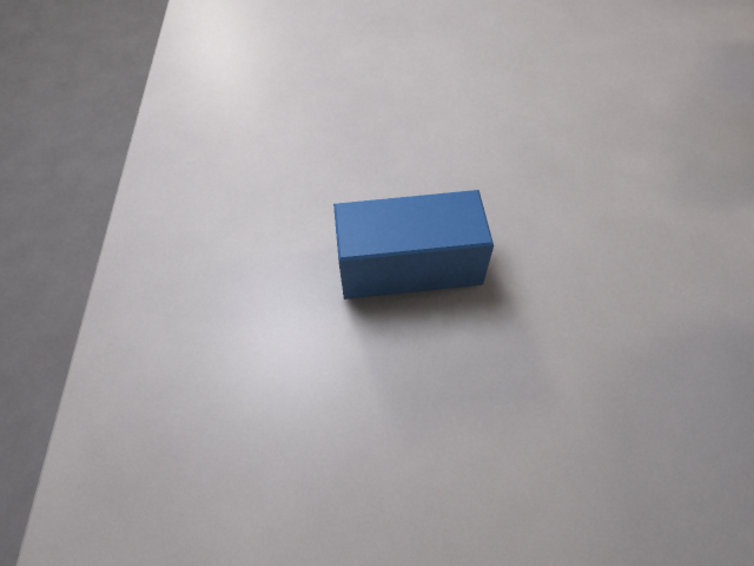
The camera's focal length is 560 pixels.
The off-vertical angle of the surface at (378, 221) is 90 deg.
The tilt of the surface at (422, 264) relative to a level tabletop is 90 deg.
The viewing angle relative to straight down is 31 deg.
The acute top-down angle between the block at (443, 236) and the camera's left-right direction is 6 deg.
